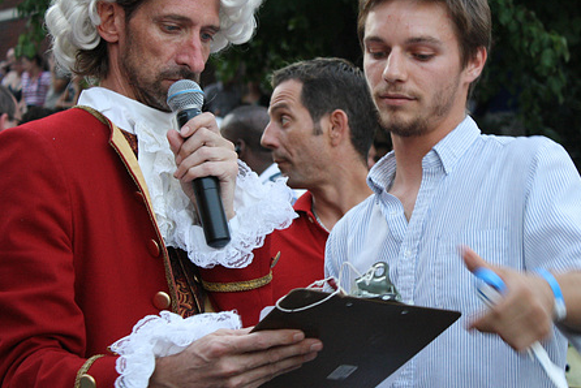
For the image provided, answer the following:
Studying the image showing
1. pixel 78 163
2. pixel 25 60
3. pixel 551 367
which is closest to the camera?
pixel 551 367

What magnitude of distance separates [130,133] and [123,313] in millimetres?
504

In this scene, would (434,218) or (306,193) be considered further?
(306,193)

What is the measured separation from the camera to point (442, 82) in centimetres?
250

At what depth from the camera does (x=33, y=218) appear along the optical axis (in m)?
2.13

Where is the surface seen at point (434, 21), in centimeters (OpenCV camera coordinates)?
(39, -47, 252)

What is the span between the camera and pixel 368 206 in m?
2.74

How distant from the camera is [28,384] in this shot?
201 centimetres

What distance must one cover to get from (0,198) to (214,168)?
1.62ft

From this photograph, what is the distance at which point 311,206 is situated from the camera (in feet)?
13.5

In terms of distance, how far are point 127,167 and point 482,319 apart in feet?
3.36

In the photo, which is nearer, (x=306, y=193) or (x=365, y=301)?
(x=365, y=301)

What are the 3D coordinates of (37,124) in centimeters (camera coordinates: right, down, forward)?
(-62, -17, 230)

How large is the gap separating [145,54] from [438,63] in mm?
782

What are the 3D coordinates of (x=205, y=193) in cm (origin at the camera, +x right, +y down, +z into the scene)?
(-20, 0, 221)

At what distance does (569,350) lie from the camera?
6.18 m

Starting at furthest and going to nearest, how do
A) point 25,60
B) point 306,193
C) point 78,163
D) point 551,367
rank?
point 25,60 > point 306,193 > point 78,163 > point 551,367

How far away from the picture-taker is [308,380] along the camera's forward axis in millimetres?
2078

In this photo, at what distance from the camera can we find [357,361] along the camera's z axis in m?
2.03

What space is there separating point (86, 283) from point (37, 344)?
8.6 inches

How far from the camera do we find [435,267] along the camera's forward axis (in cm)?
233

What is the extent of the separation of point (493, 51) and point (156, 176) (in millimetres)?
6042
